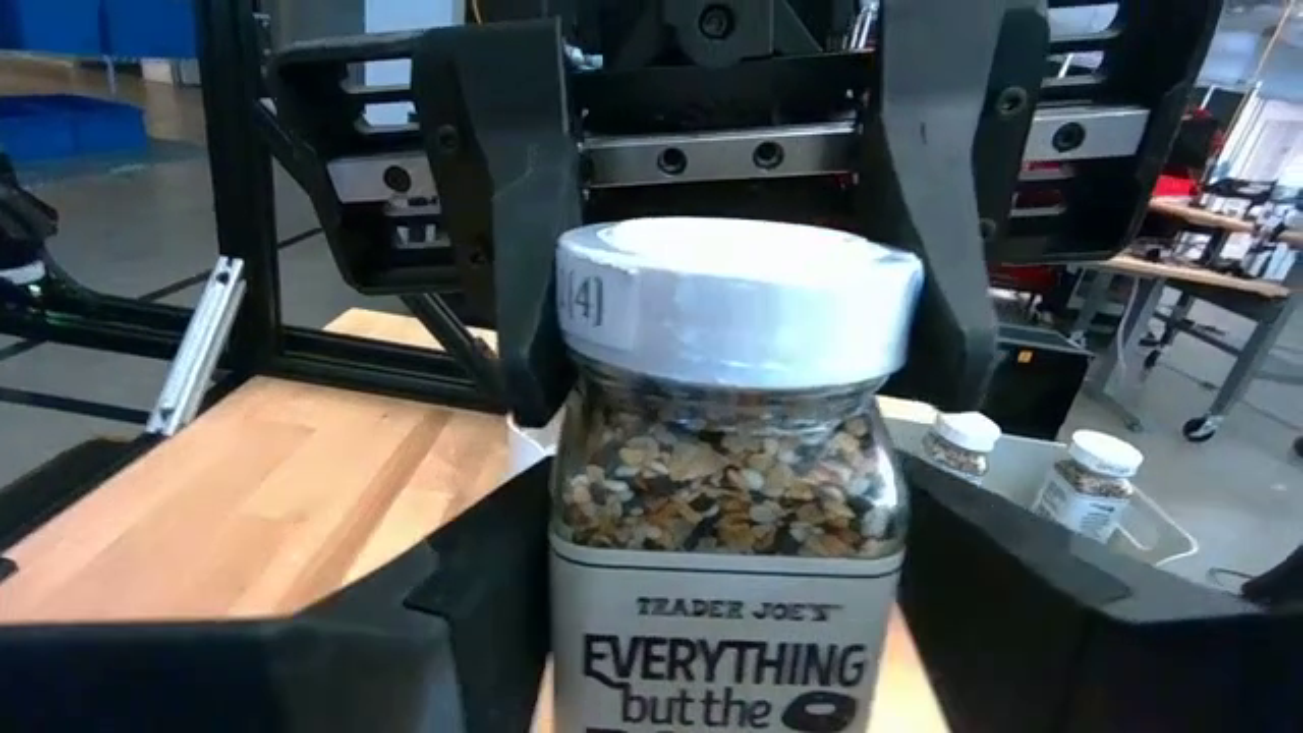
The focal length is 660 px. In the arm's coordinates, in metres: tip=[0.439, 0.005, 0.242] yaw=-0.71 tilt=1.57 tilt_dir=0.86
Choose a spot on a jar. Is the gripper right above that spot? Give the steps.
Jar: pixel (727, 469)
Spot straight below the gripper: below the picture
Offset right in the picture ≈ -0.006 m
Offset up in the picture ≈ -0.031 m (as if seen from straight overhead; perspective puts the point's pixel above the landing spot)
Picture right, in the arm's axes = (cos(yaw), sin(yaw)) = (cos(-0.71), sin(-0.71)) = (0.758, -0.652)
Picture up, in the arm's axes = (-sin(yaw), cos(yaw)) = (0.652, 0.758)
Move = offset right · picture right + offset up · picture up = -0.006 · (0.758, -0.652) + (-0.031) · (0.652, 0.758) = (-0.025, -0.020) m
New position = tip + move = (0.439, 0.005) + (-0.025, -0.020) = (0.414, -0.015) m
Length of the move = √((-0.025)² + (-0.020)²) = 0.032 m
Lined up (within 0.02 m)? 0.032 ≥ 0.02, so no
